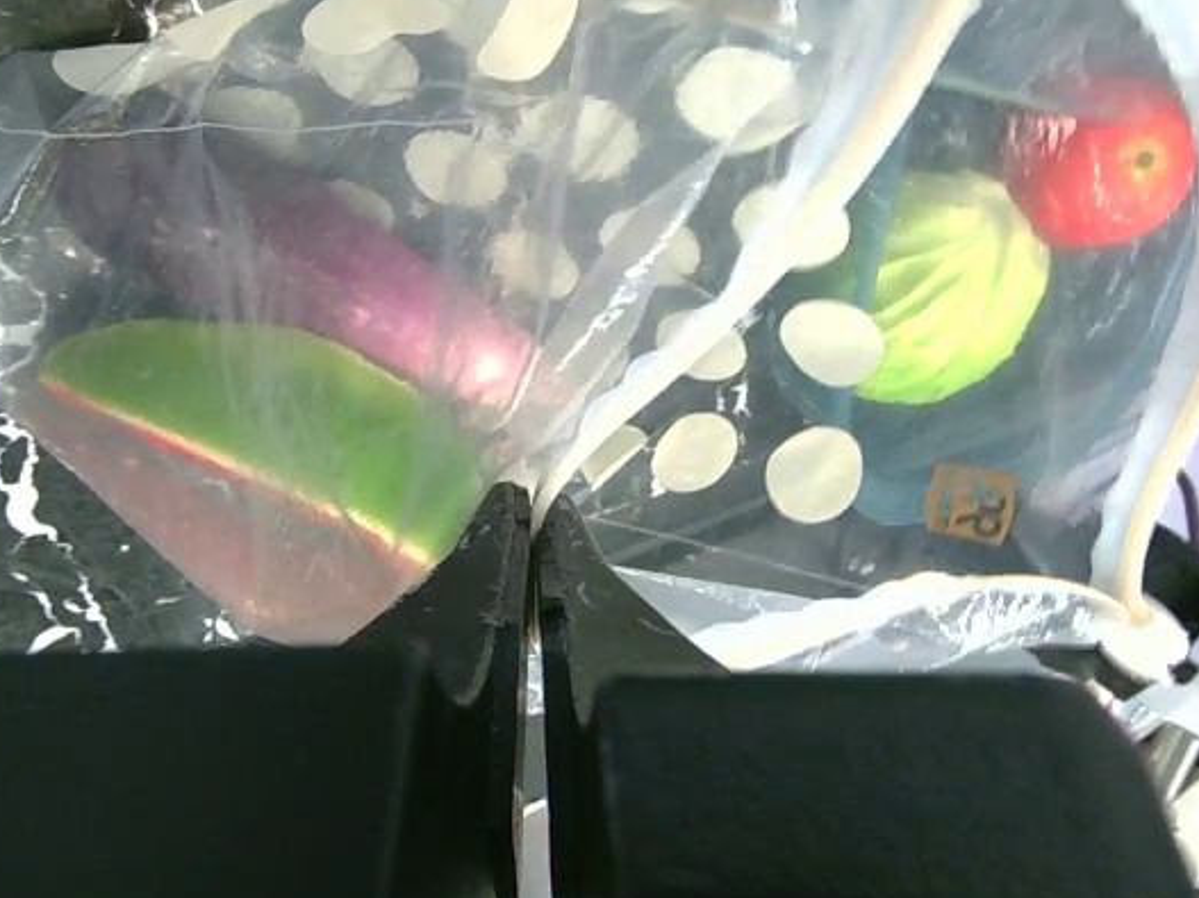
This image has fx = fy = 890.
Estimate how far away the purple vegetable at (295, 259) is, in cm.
17.4
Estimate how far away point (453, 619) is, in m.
0.09
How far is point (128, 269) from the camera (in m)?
0.17
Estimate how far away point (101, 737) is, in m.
0.03
